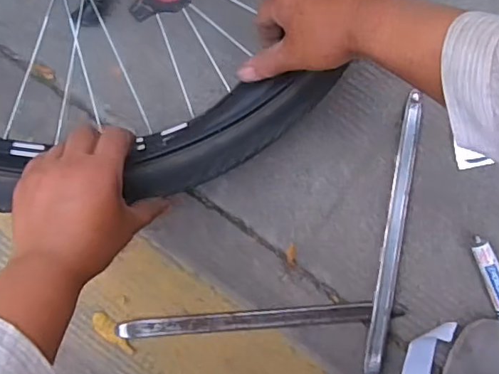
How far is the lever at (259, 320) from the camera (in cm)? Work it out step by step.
Endpoints: (115, 331), (372, 311)
Real size ≈ 26.1 cm
Apparent size = √((372 - 115)² + (331 - 311)²) = 258 px
Focal length ≈ 520 px
Depth = focal length × real size / apparent size = 520 × 26.1 / 258 = 52.6 cm
